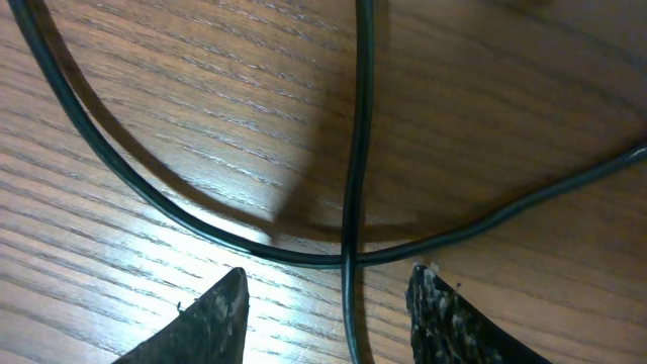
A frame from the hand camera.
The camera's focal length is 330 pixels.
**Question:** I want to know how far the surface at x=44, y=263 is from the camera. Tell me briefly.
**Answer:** In this image, the depth of the surface at x=44, y=263 is roughly 4.6 inches.

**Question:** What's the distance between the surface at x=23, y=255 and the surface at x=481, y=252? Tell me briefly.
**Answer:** Taking depth into account, the surface at x=23, y=255 and the surface at x=481, y=252 are 6.3 inches apart.

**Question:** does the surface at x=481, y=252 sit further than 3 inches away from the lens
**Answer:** yes

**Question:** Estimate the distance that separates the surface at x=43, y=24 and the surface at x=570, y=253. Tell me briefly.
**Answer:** Going straight from the surface at x=43, y=24 to the surface at x=570, y=253 covers 7.2 inches.

